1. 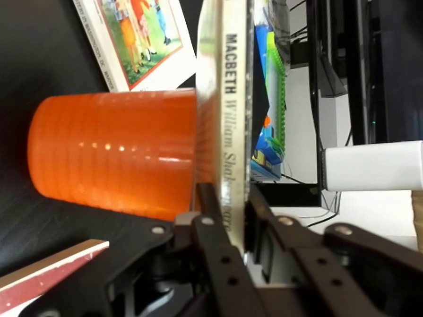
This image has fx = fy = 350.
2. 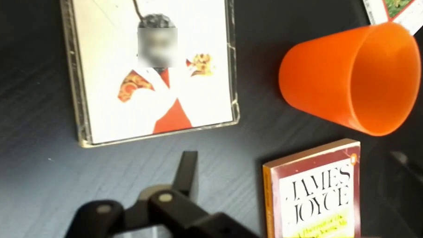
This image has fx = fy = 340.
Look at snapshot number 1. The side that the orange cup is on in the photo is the left.
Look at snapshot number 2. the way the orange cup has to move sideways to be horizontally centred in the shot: left.
